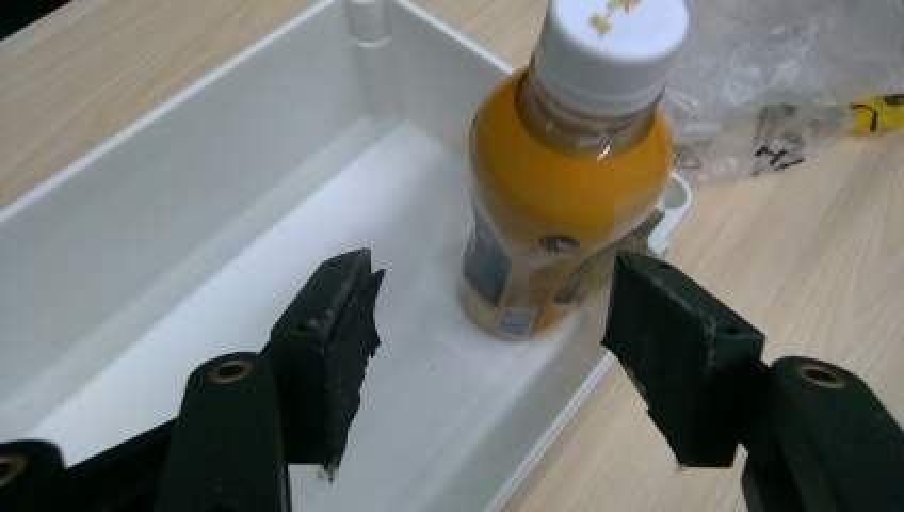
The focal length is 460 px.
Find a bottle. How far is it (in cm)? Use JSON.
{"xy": [570, 150], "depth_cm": 11.4}
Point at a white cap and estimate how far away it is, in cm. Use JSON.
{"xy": [606, 48], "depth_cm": 9.2}
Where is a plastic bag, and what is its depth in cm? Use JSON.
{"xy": [785, 90], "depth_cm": 25.5}
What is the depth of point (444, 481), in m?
0.21
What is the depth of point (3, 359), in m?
0.20
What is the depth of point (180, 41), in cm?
32.4
